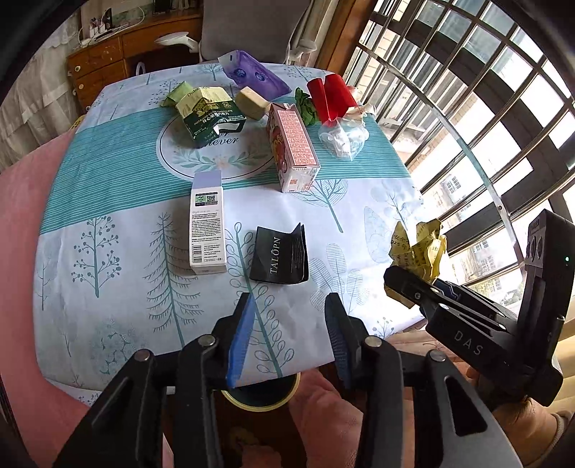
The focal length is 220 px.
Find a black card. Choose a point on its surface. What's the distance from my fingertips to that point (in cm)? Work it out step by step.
Where the fingertips would meet: pixel (286, 301), depth ≈ 13.1 cm
Black card: pixel (280, 257), depth ≈ 23.7 cm
Ahead = object depth - fingertip depth = 23.7 - 13.1 = 10.6 cm
Right of the fingertips ≈ -0.6 cm
Down from the fingertips ≈ -1.9 cm
Total distance = √(ahead² + right² + down²) = √(10.6² + (-0.6)² + (-1.9)²) = 10.8 cm
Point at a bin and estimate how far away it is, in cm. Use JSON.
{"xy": [261, 401], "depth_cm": 54.2}
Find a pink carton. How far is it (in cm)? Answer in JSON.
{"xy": [293, 144], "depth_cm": 25.1}
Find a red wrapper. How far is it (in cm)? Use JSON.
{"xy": [331, 95], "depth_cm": 30.4}
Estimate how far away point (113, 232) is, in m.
0.209
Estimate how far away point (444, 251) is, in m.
0.153
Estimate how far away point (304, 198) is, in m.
0.286
